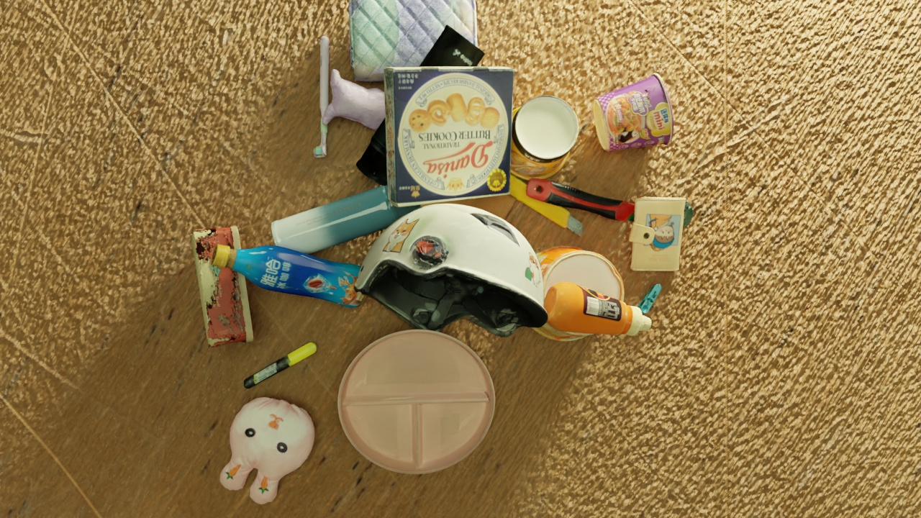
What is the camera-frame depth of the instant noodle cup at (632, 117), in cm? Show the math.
Opposite edges: (593, 111), (672, 111)
Actual size across the view ≈ 12.2 cm
Size in the image = 672 − 593 = 79 px
Focal length ≈ 660 px
Distance from the camera = focal length × actual size / size in the image = 660 × 12.2 / 79 = 101.9 cm
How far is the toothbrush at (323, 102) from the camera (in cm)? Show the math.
Opposite edges: (327, 36), (320, 158)
Actual size across the view ≈ 18.7 cm
Size in the image = √((327 − 320)² + (158 − 36)²) = 122 px
Distance from the camera = focal length × actual size / size in the image = 660 × 18.7 / 122 = 101.2 cm
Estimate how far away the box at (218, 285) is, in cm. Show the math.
Opposite edges: (213, 228), (230, 342)
Actual size across the view ≈ 16.6 cm
Size in the image = √((230 − 213)² + (342 − 228)²) = 115 px
Distance from the camera = focal length × actual size / size in the image = 660 × 16.6 / 115 = 95.3 cm
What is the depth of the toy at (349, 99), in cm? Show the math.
Opposite edges: (321, 114), (385, 114)
Actual size across the view ≈ 9.6 cm
Size in the image = 385 − 321 = 64 px
Distance from the camera = focal length × actual size / size in the image = 660 × 9.6 / 64 = 99.0 cm
